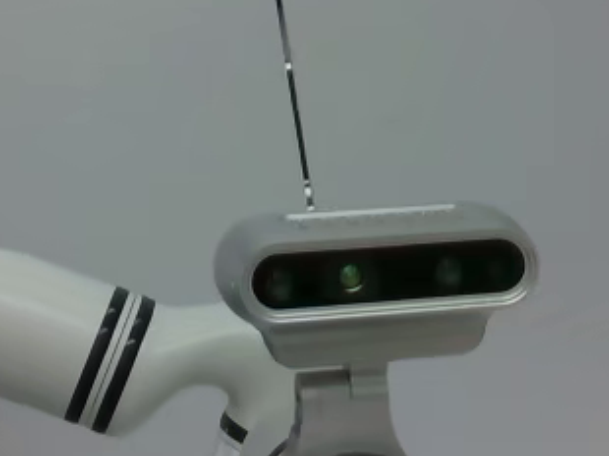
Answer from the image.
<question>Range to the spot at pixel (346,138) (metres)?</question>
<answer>0.777</answer>
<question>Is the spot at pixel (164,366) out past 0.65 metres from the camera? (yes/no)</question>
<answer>no</answer>
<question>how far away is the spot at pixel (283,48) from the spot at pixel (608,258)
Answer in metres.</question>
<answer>0.260</answer>
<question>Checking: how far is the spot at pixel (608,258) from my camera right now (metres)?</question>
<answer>0.807</answer>
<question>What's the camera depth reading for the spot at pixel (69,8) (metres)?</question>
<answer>0.743</answer>
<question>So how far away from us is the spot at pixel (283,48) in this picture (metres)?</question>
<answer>0.760</answer>
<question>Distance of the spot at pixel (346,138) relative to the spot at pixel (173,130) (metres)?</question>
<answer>0.113</answer>
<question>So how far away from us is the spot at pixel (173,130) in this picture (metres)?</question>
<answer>0.762</answer>
